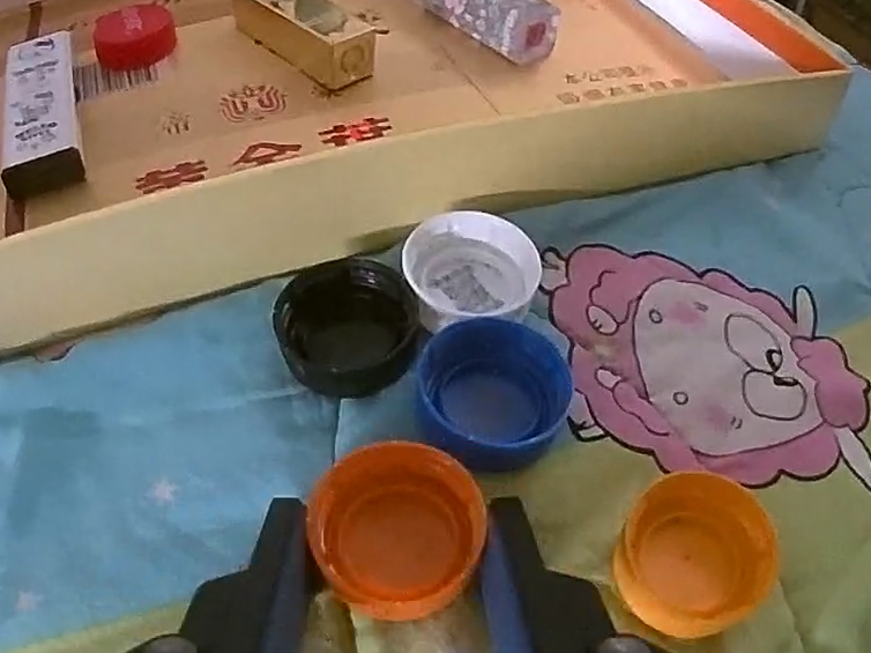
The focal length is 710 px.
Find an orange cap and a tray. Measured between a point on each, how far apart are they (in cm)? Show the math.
Orange cap: at (397, 547), depth ≈ 12.1 cm
Tray: at (317, 223), depth ≈ 15.7 cm
Gap in the image plane ≈ 6.5 cm
Depth gap = 15.7 - 12.1 = 3.6 cm
Distance = √(gap in the image plane² + depth gap²) = √(6.5² + 3.6²) = 7.4 cm
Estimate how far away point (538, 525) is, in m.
0.128
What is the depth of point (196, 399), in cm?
14.5
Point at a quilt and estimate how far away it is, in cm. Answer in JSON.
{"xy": [62, 454], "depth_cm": 13.4}
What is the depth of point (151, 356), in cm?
14.9
